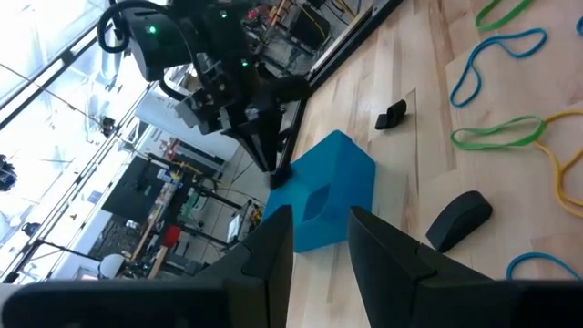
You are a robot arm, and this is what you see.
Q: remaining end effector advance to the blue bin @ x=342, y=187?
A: ~209 millimeters
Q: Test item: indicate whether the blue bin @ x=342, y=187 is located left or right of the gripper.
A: right
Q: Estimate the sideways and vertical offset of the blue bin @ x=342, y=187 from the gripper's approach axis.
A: right: 44 millimeters; down: 80 millimeters
